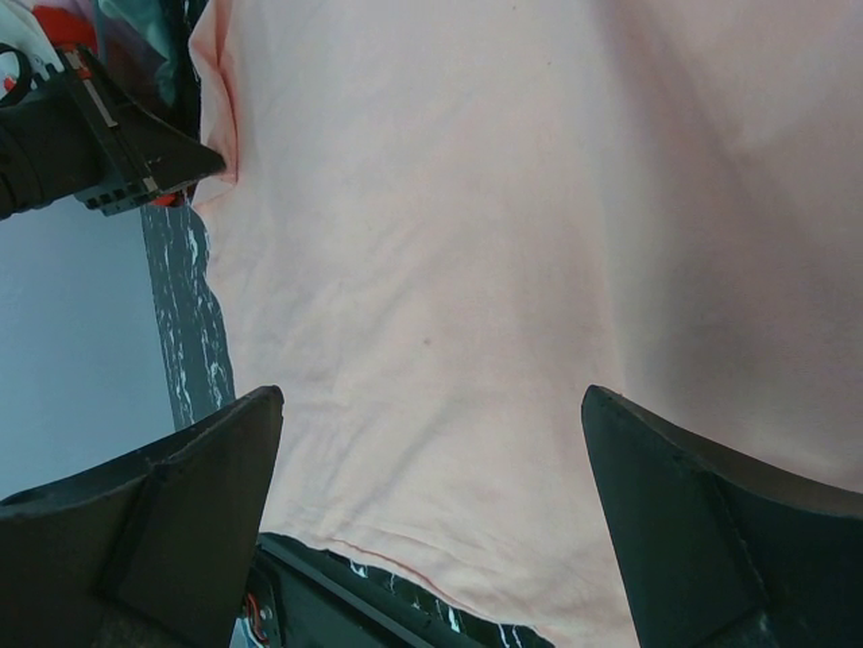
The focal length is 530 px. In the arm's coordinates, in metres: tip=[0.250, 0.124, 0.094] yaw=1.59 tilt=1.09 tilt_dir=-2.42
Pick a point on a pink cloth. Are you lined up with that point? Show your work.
Pink cloth: at (487, 208)
Going straight down, the gripper lands at: (599, 363)
Error right in the picture ≈ -0.057 m
Error up in the picture ≈ 0.062 m
Picture right, in the arm's axes = (cos(yaw), sin(yaw)) = (cos(1.59), sin(1.59)) = (-0.019, 1.000)
Picture up, in the arm's axes = (-sin(yaw), cos(yaw)) = (-1.000, -0.019)
Move = error right · picture right + error up · picture up = -0.057 · (-0.019, 1.000) + 0.062 · (-1.000, -0.019) = (-0.061, -0.058) m
Goal = tip + move = (0.250, 0.124) + (-0.061, -0.058) = (0.189, 0.066) m
Length of the move = √((-0.061)² + (-0.058)²) = 0.084 m
Lined up (within 0.02 m)? 0.084 ≥ 0.02, so no
